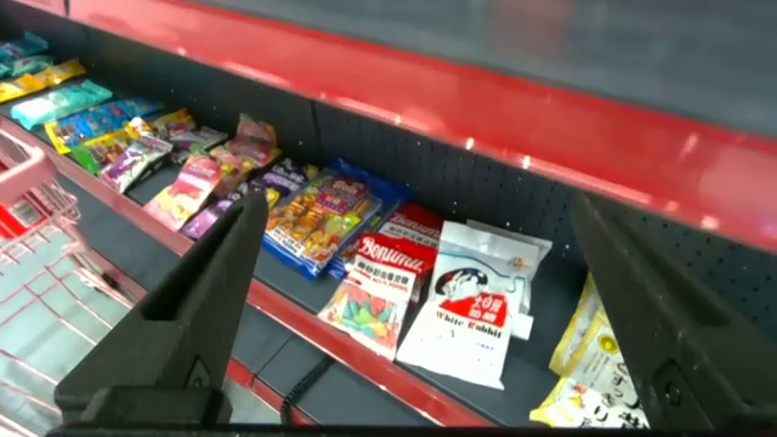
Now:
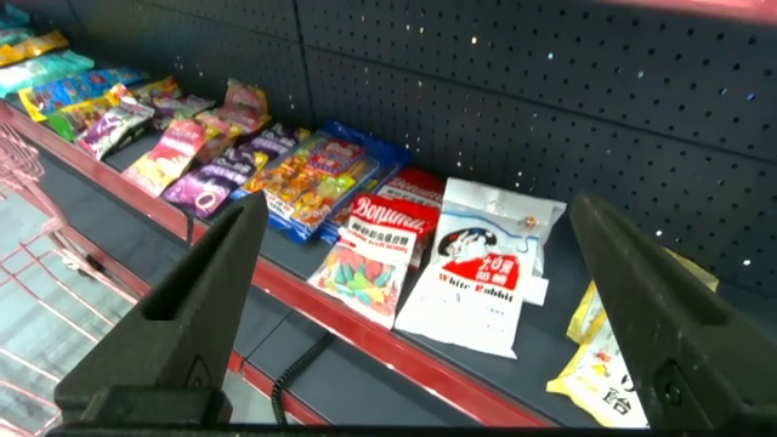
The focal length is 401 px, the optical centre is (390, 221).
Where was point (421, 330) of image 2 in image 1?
[420, 363]
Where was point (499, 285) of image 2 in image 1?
[489, 323]
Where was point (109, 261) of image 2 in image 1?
[125, 279]
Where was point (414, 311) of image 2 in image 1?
[414, 345]
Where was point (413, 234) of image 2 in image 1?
[412, 274]
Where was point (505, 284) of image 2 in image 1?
[494, 321]
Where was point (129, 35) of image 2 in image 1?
[145, 69]
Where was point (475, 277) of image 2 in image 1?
[468, 314]
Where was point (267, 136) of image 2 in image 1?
[278, 171]
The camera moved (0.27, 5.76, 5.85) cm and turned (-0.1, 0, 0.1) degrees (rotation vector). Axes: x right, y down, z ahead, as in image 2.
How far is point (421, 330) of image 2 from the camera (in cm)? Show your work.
Match in image 1: (420, 363)
Lens distortion: small
Corrected for the turn = (420, 363) rotated by (0.1, 0, -0.1) degrees = (420, 362)
Shift in y = 362 - 330 = 32 px
Pixels from centre = 362 - 221 = 141 px
Depth = (focal length * move down - pixels from centre * move ahead) / shift = (401 * 5.76 - 141 * 5.85) / 32 = (2309.76 - 824.85) / 32 = 1484.91 / 32 = 46.4 cm
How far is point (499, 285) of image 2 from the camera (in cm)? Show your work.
Match in image 1: (489, 323)
Lens distortion: small
Corrected for the turn = (489, 323) rotated by (0.1, 0, -0.1) degrees = (489, 322)
Shift in y = 322 - 285 = 37 px
Pixels from centre = 322 - 221 = 101 px
Depth = (focal length * move down - pixels from centre * move ahead) / shift = (401 * 5.76 - 101 * 5.85) / 37 = (2309.76 - 590.85) / 37 = 1718.91 / 37 = 46.5 cm
